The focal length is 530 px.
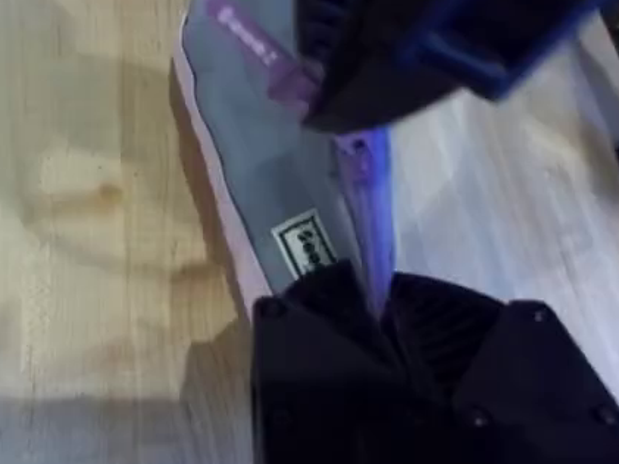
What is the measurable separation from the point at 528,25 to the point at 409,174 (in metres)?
0.206

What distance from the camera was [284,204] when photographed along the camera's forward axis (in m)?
0.204

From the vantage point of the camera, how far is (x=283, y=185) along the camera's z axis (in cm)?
20.5

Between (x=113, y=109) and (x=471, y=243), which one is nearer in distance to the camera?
(x=113, y=109)

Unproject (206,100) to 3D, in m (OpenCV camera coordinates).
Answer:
(-0.048, -0.061, 0.245)

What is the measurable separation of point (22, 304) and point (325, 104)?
160 millimetres

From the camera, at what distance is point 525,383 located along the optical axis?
0.141 m

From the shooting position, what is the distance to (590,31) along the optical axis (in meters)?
0.424

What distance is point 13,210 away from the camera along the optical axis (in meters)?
0.238

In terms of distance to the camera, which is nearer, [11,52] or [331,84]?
[331,84]

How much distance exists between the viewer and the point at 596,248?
34.4 centimetres

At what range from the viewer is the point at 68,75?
273 mm

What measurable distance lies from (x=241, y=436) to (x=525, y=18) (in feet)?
0.640

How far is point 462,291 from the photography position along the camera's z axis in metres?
0.176

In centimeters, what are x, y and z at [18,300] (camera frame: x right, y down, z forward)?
(-12.9, 3.0, 22.4)

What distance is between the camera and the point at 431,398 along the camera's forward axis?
13.7cm

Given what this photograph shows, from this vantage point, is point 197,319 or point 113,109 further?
point 113,109

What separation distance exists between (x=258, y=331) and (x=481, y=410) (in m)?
0.059

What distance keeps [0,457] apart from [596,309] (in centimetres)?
31.5

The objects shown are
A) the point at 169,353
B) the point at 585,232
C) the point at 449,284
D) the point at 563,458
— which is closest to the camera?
the point at 563,458

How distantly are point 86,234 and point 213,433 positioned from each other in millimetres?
110

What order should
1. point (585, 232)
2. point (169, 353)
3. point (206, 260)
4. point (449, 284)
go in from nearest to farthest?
point (449, 284)
point (169, 353)
point (206, 260)
point (585, 232)

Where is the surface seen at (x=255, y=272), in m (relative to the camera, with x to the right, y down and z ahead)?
(-0.021, 0.016, 0.206)
